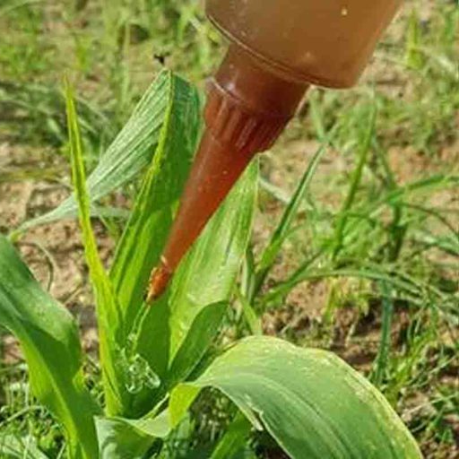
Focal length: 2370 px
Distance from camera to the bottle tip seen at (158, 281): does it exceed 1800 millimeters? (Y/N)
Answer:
N
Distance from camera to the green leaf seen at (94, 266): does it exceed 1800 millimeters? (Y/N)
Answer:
N
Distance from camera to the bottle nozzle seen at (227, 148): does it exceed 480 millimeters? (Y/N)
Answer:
Y
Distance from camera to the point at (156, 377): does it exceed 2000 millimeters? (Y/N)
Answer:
N
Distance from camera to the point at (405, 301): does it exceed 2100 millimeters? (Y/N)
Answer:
N
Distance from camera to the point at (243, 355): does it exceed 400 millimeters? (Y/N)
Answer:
Y
